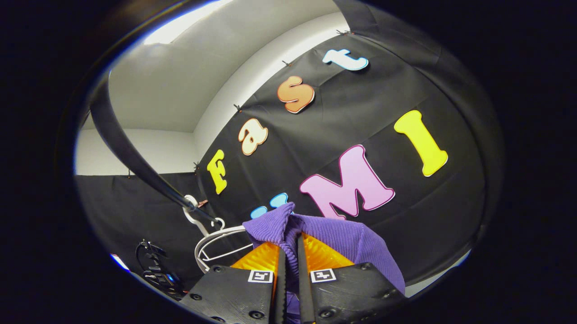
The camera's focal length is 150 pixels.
### How much distance separates the camera from pixel [253, 209]?
79.9 centimetres.

### Pixel [231, 195] from pixel [386, 224], distance?
91.4 centimetres.

### depth from camera for pixel [216, 131]
159.3 centimetres.

### In three-dimensional space, how far apart are pixel [216, 131] and pixel [367, 119]?
167.5 centimetres.

### So how far away from us is pixel [280, 74] in this picture?
79.8 centimetres.

### Is pixel [386, 224] nearer to the camera than pixel [231, 195], or the other way round?
Pixel [386, 224].

